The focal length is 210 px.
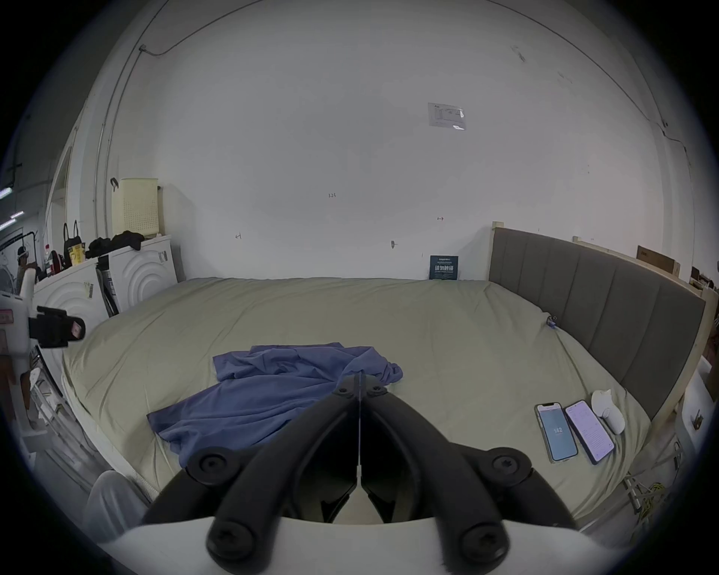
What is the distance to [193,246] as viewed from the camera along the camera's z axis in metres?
1.282

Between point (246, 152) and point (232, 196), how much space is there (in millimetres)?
302

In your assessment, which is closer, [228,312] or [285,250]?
[228,312]

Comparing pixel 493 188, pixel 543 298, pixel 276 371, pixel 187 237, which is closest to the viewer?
pixel 276 371

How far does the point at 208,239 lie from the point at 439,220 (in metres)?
1.545

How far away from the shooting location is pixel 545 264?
0.605m

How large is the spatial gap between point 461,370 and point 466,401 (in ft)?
0.311

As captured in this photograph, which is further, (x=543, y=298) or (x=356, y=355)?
(x=543, y=298)

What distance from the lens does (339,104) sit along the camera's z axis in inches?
36.74

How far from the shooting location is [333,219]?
1.169 metres

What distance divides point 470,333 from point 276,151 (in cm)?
135.8

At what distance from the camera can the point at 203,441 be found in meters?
0.233

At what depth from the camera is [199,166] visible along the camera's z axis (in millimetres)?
1080

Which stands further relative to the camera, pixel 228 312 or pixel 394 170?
pixel 394 170

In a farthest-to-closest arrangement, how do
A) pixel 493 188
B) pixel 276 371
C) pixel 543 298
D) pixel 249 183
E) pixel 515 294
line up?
pixel 249 183, pixel 493 188, pixel 515 294, pixel 543 298, pixel 276 371

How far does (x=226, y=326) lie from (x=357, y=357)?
50.3 centimetres

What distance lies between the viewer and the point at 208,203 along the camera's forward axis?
1.171 meters

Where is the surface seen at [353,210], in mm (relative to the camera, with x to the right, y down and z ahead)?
(-35, -433, 1147)

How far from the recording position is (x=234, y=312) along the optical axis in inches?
29.20

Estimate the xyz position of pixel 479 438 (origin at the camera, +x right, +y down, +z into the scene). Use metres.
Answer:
(0.210, 0.266, 0.275)

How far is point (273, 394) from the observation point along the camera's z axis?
367 mm

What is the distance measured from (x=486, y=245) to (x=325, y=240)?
977 millimetres

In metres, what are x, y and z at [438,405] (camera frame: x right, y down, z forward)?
(0.155, 0.233, 0.359)
